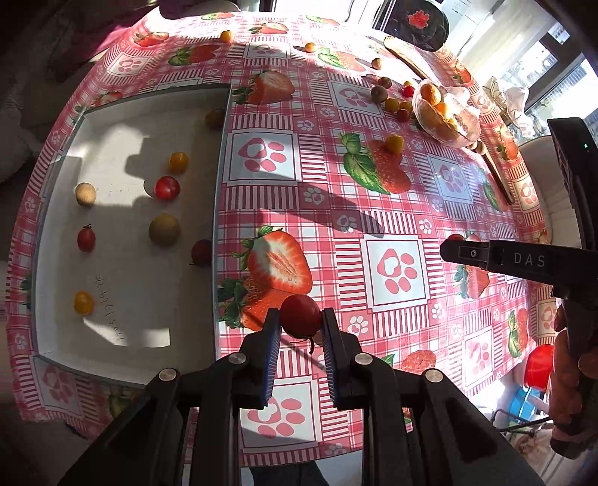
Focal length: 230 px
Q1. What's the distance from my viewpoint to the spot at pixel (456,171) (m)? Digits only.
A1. 0.274

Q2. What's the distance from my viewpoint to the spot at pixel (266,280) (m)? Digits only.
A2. 0.192

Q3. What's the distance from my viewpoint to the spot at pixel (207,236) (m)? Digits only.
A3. 0.187

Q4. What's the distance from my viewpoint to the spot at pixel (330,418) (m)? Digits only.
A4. 0.171

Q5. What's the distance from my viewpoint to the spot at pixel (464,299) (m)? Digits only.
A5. 0.226

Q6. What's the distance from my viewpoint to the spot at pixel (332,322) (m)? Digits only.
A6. 0.101

